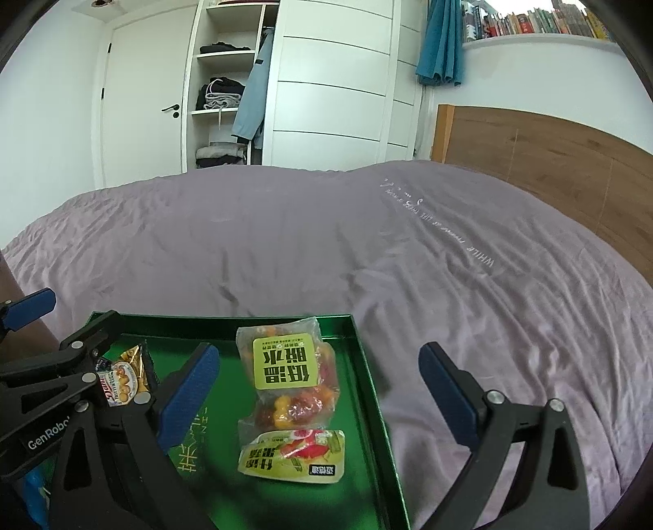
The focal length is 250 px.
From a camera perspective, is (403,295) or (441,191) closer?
(403,295)

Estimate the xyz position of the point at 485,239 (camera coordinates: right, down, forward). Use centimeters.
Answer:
(30.3, -6.3, 38.6)

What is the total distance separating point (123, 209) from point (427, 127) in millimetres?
1551

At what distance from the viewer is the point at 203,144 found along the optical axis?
1341 mm

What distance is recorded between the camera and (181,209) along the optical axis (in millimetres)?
492

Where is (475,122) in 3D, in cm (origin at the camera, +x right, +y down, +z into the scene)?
(69.8, -67.8, 81.1)

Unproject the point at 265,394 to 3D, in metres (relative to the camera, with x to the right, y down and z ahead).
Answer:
(-0.032, 0.071, 0.134)

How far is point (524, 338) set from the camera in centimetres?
22.5

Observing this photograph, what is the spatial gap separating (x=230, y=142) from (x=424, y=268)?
5.377 feet

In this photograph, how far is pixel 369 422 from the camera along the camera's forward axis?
167 mm

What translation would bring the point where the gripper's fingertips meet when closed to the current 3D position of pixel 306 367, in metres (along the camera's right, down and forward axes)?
(-0.009, 0.020, 0.017)

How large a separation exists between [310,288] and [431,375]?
0.698ft

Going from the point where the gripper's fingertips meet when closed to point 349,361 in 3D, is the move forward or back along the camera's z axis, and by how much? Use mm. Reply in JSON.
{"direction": "forward", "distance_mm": 91}

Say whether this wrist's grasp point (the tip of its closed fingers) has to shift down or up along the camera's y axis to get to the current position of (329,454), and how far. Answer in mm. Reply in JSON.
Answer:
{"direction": "down", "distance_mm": 76}

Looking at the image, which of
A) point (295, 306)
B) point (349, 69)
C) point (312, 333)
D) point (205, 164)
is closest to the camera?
point (312, 333)

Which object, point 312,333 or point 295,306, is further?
point 295,306

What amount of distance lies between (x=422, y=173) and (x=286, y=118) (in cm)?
79.0

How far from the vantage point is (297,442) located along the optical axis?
0.419ft

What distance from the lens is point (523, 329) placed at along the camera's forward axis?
9.22 inches

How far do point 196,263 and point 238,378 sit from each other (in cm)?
18.7

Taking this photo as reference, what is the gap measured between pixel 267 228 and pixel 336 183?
0.419m

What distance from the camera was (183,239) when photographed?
0.373 m

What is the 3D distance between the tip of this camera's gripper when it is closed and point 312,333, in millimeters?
36

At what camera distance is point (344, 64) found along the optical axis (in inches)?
39.10

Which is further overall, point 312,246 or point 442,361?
point 312,246

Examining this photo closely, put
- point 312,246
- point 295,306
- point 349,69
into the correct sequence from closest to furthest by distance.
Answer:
point 295,306 → point 312,246 → point 349,69

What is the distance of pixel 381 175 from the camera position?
847 millimetres
